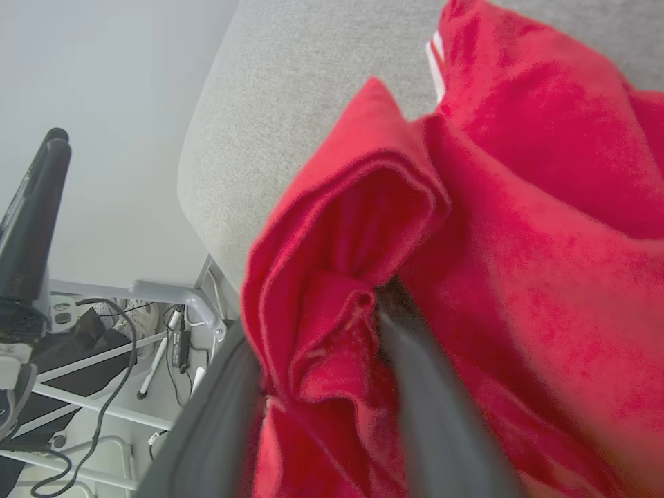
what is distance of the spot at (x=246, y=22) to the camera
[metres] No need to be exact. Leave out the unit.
0.34

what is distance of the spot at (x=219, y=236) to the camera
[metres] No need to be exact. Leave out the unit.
0.30

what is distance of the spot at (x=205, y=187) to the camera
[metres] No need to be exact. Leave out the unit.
0.33

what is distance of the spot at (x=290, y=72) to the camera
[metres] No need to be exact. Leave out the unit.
0.25

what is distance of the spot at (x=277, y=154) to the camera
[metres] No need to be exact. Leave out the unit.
0.25

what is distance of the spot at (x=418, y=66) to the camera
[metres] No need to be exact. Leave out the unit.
0.17

